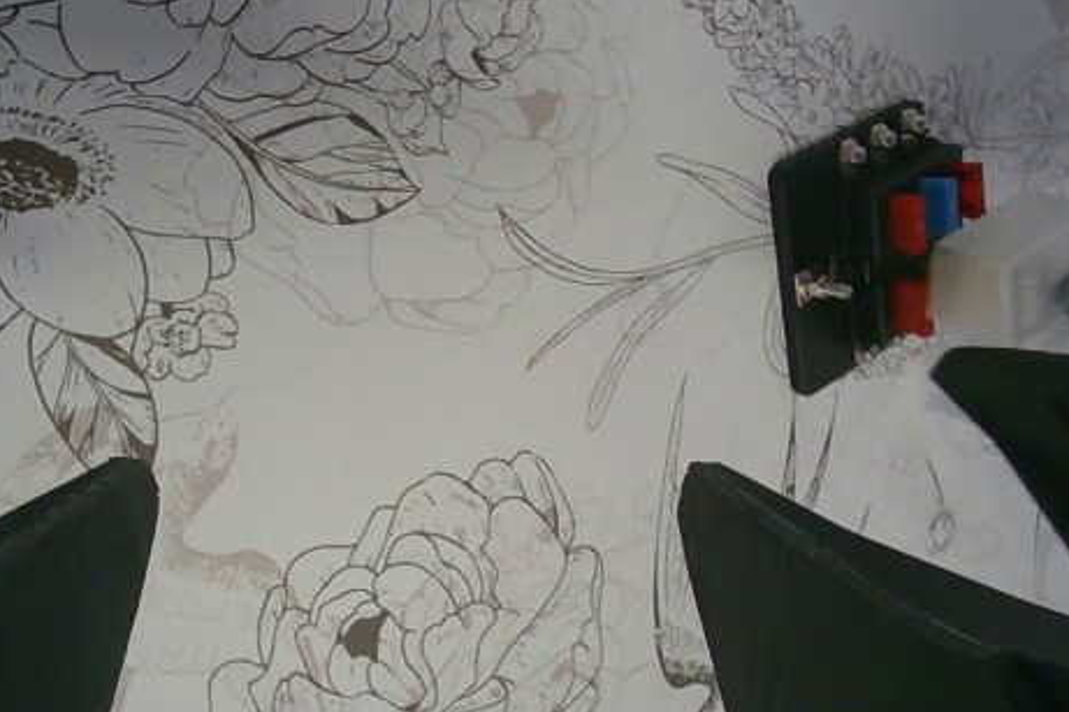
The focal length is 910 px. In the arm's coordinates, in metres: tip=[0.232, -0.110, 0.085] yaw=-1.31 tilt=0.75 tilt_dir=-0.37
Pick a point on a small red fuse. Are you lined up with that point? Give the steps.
Small red fuse: at (905, 205)
Going straight down, the gripper lands at: (236, 356)
Error right in the picture: about 0.207 m
Error up in the picture: about 0.028 m
Picture right, in the arm's axes = (cos(yaw), sin(yaw)) = (cos(-1.31), sin(-1.31)) = (0.258, -0.966)
Picture up, in the arm's axes = (-sin(yaw), cos(yaw)) = (0.966, 0.258)
Move = error right * picture right + error up * picture up = 0.207 * (0.258, -0.966) + 0.028 * (0.966, 0.258) = (0.080, -0.193) m
Target = tip + move = (0.232, -0.110) + (0.080, -0.193) = (0.312, -0.303) m
Length of the move = sqrt(0.080^2 + (-0.193)^2) = 0.209 m
Lined up (within 0.02 m)? 0.209 >= 0.02, so no
